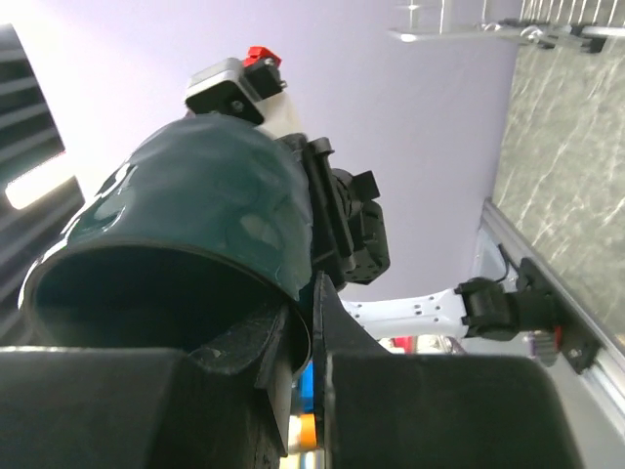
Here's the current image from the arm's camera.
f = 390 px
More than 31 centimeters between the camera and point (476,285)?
yes
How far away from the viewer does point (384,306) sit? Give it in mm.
around 588 millimeters
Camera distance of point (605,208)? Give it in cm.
around 46.8 centimeters
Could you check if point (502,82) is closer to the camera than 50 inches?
yes
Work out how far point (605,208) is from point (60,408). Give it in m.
around 0.578 meters
